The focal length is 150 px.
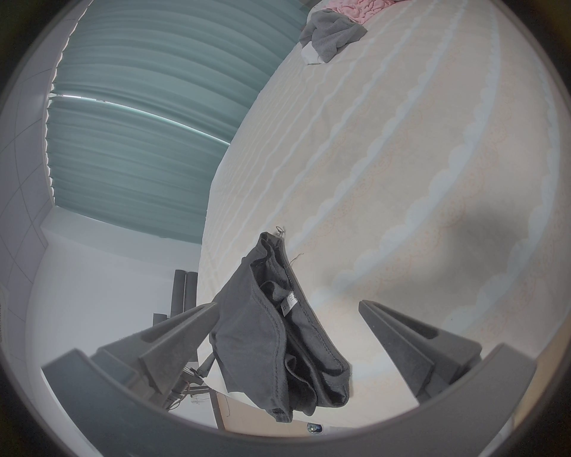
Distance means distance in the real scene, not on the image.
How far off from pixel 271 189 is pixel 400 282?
0.252 m

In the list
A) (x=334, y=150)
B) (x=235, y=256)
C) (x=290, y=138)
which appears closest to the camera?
(x=334, y=150)

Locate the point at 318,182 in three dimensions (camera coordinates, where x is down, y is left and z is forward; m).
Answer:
(-0.059, -0.042, 0.190)

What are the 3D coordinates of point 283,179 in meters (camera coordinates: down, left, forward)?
(-0.085, 0.004, 0.261)

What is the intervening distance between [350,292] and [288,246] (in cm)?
10.3

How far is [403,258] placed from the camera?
96 millimetres

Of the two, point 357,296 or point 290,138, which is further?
point 290,138

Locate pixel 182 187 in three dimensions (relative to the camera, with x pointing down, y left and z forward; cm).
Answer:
(-50.3, 125.5, 162.9)

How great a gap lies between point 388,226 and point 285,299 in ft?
0.446

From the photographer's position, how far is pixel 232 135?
4.425 feet

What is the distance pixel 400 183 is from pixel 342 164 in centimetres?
7.3

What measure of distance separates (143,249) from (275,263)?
2454 mm

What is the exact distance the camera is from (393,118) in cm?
11.9

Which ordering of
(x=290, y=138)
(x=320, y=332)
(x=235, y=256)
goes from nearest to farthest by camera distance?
(x=320, y=332) < (x=290, y=138) < (x=235, y=256)

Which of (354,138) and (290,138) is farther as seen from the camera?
(290,138)

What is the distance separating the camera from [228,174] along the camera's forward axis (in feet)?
2.359

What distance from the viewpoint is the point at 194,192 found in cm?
174.0

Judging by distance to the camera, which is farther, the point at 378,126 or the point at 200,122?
the point at 200,122

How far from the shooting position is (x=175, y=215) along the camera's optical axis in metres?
1.860

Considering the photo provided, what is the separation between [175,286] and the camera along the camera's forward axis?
1713mm

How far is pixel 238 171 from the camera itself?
21.84 inches

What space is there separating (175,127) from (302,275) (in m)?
1.749

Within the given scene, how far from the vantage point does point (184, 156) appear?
1364mm
